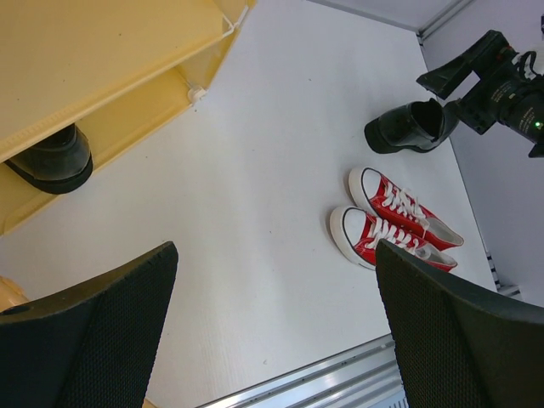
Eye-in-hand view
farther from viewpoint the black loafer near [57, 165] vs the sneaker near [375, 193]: The sneaker
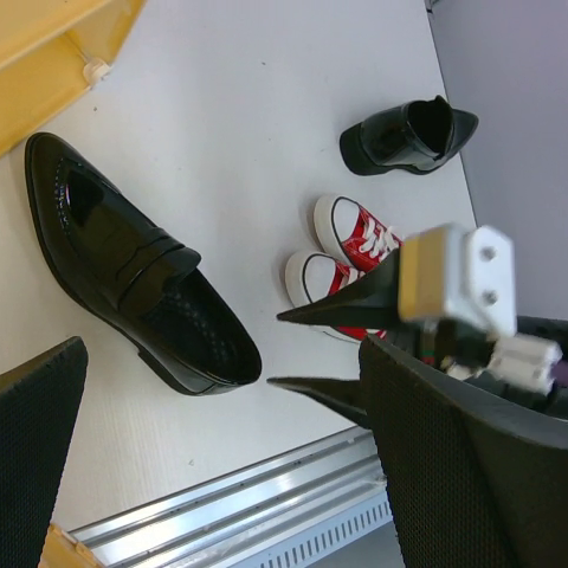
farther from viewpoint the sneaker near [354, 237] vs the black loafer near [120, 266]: The sneaker
